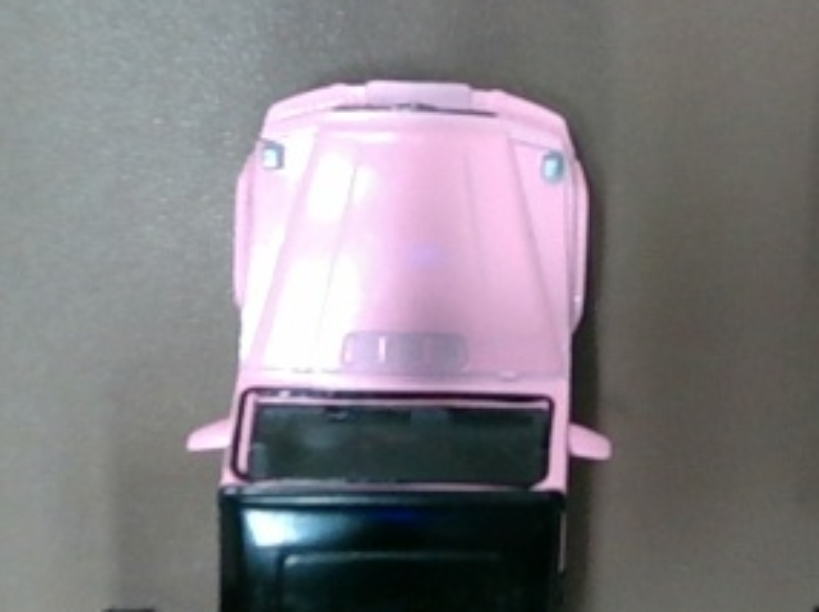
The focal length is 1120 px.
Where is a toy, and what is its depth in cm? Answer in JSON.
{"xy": [398, 438], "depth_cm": 14.1}
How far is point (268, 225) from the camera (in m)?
0.150
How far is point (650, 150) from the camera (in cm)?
18.1
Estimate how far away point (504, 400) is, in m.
0.146
